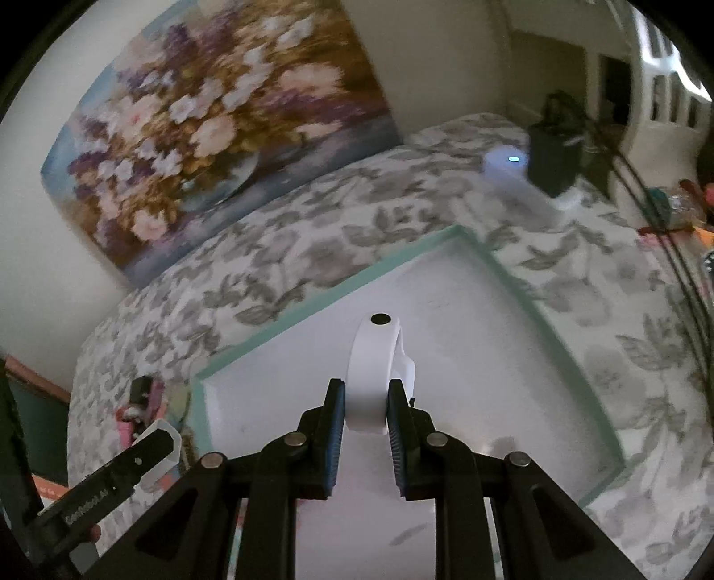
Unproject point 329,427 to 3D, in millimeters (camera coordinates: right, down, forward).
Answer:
(-10, 36, 83)

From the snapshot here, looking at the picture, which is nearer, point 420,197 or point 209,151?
point 420,197

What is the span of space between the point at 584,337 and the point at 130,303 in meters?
0.75

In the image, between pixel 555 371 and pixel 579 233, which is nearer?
pixel 555 371

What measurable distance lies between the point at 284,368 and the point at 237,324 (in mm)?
95

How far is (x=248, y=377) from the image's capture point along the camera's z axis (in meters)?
0.24

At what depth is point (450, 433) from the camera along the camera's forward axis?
0.547 ft

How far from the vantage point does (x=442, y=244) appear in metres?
0.22

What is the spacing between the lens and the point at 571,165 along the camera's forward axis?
0.16 metres

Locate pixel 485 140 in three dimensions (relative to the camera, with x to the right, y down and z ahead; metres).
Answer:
(0.175, -0.245, 0.302)

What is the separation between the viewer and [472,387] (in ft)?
0.58

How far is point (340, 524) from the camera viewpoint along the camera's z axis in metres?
0.16

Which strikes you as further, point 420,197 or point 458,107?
point 458,107

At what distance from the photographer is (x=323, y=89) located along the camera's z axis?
27.3 cm

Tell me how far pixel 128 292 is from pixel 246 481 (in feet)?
2.36

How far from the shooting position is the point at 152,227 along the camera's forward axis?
14.37 inches

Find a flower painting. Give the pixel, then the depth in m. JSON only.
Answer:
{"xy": [210, 121], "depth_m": 0.269}

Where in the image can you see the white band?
(373,370)

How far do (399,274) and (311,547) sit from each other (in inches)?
9.39
